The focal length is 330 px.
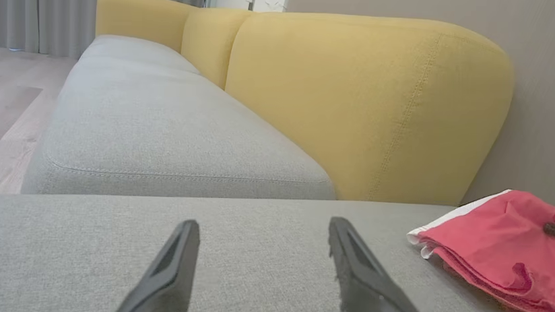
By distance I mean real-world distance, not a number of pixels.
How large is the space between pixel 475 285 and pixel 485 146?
18.33 inches

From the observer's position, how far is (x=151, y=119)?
0.626 meters

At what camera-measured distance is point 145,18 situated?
214.5 centimetres

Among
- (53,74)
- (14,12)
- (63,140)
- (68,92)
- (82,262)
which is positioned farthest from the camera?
(14,12)

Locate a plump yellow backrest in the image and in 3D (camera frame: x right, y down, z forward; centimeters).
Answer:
(370,106), at (17.9, -9.7, 66.3)

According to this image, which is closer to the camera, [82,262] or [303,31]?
[82,262]

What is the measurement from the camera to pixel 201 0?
2951 mm

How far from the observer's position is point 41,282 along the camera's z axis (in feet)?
0.687

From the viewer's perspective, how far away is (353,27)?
78.0 centimetres

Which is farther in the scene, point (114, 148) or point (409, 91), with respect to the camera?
point (409, 91)

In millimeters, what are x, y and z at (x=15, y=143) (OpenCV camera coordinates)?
(-923, -47, 1093)

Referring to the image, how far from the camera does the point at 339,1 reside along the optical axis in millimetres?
1243

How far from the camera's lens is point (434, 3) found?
0.887 m

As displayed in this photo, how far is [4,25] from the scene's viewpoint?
2413 millimetres

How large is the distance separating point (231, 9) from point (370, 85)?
1217 mm

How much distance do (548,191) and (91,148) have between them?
2.637 ft

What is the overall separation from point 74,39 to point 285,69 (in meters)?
2.481

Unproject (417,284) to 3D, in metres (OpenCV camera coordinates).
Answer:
(0.136, 0.126, 0.321)

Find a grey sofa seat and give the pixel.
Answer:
(154, 132)

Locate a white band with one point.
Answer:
(456, 213)
